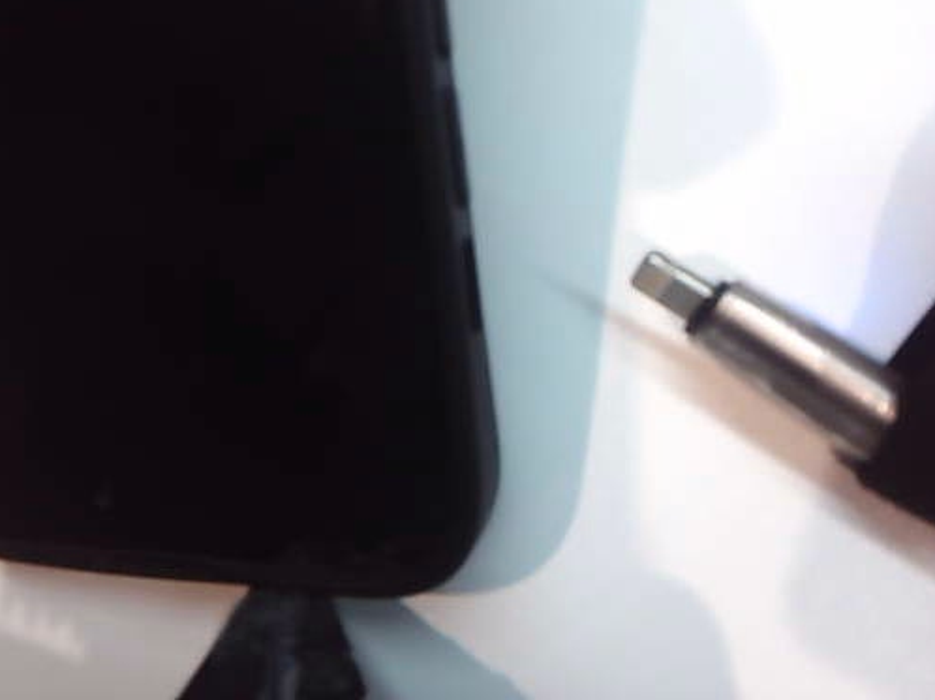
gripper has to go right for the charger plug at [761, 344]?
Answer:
yes
